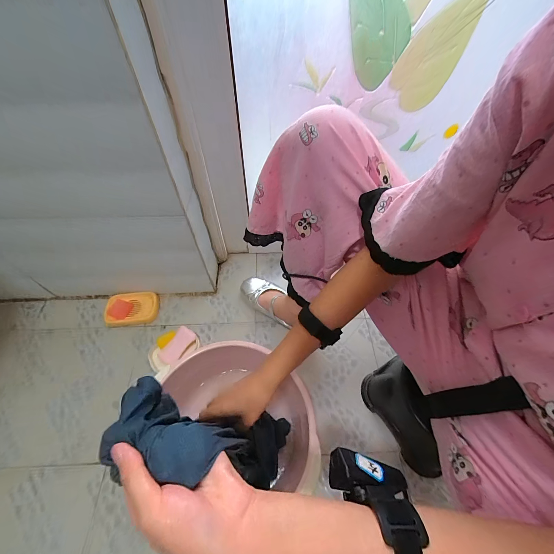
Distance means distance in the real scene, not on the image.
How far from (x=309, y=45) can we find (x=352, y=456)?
0.571m

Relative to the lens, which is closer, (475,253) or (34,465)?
(475,253)

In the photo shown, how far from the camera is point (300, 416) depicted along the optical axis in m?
0.575

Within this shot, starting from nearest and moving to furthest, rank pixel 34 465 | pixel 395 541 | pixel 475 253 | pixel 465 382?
pixel 395 541 → pixel 475 253 → pixel 465 382 → pixel 34 465

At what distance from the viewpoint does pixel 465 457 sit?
31.0 centimetres

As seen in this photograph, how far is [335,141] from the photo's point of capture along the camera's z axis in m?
0.321

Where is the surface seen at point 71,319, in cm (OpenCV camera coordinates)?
(-55.4, 11.5, 69.3)

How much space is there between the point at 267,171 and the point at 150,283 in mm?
469

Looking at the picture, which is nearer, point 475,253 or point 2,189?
point 475,253

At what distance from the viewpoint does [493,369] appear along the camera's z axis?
0.901ft

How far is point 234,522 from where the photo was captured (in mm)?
188

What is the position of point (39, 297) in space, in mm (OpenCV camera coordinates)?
(-662, 58, 716)

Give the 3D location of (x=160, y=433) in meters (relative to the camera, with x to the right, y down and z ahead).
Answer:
(-0.098, 0.131, 0.216)

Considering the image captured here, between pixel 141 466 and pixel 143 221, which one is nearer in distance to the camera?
pixel 141 466

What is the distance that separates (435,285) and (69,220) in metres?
0.649

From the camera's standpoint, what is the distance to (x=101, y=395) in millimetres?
598

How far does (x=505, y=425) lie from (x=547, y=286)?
0.174 meters

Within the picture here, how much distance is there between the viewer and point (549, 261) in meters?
0.197

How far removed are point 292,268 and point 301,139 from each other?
232 mm

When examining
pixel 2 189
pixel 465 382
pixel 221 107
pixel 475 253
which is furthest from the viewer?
pixel 2 189

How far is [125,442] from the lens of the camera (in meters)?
0.205

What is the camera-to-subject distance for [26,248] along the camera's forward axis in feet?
1.822

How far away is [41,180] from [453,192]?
1.950 ft
